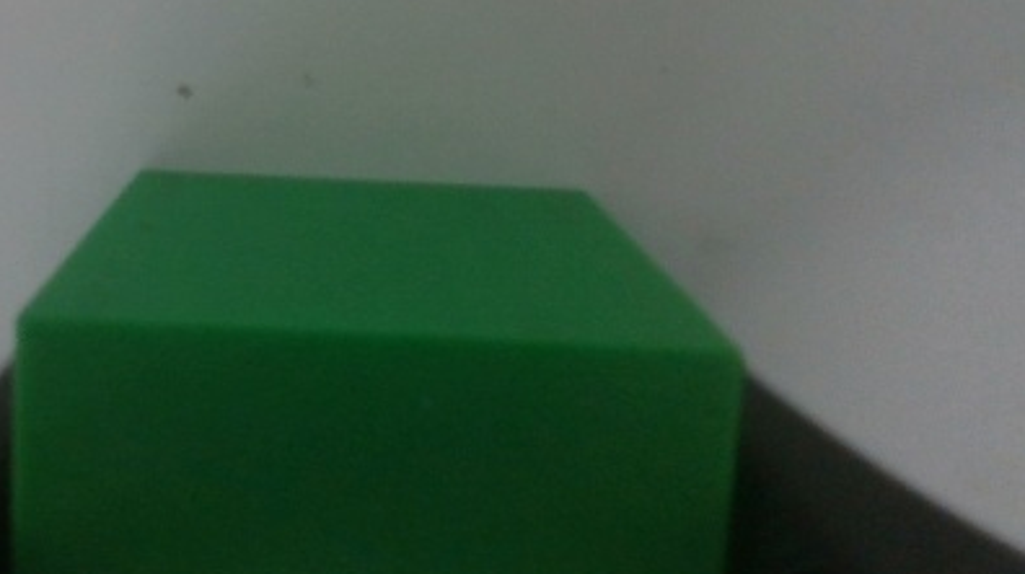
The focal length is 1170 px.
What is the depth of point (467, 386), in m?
0.087
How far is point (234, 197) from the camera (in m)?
0.126
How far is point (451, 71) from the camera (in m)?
0.134
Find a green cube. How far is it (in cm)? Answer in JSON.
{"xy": [381, 383], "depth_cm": 8.7}
